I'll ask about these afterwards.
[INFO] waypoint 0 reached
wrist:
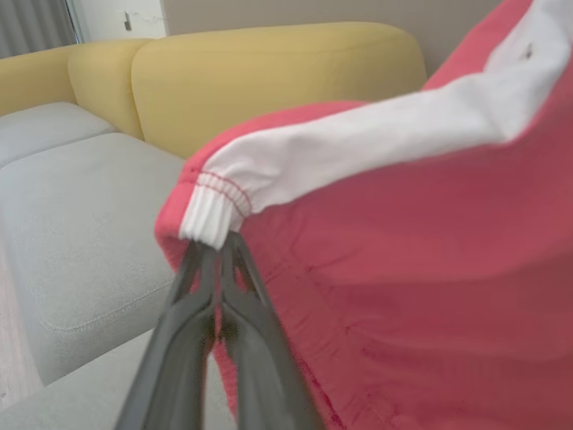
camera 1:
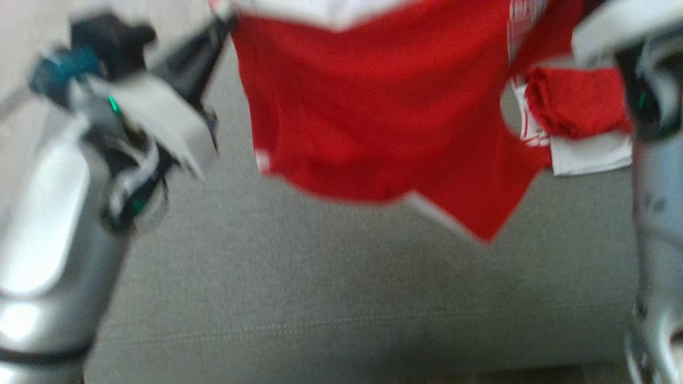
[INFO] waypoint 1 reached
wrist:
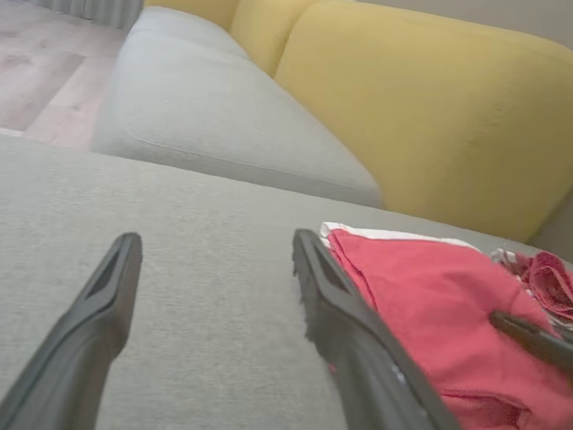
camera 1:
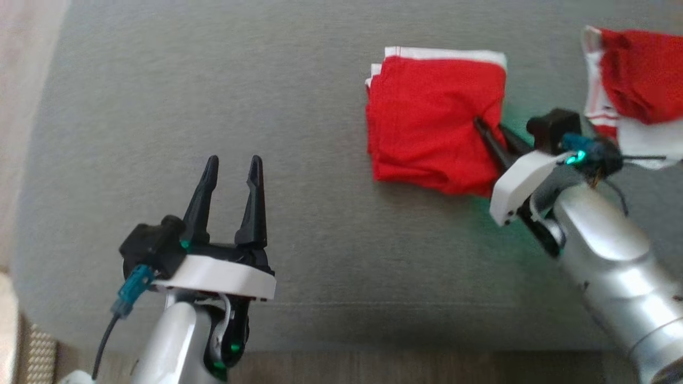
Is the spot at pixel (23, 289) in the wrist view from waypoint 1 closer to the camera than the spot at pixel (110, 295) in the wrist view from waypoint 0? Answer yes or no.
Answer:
yes
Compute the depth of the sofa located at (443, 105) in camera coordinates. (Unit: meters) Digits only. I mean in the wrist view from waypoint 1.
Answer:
0.75
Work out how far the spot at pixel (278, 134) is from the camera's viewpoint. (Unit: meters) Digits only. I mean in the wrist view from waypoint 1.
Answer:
0.74
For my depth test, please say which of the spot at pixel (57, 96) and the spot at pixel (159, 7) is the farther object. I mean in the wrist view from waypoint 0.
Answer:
spot at pixel (57, 96)
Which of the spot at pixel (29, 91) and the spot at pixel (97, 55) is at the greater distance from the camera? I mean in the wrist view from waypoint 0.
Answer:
spot at pixel (29, 91)
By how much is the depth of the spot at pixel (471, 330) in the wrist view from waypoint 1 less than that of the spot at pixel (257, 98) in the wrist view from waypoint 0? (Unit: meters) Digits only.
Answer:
0.58
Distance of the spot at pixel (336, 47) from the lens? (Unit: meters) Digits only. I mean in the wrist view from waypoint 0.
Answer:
0.72
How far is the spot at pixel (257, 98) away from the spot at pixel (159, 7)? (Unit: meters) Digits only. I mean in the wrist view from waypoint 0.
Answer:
1.08
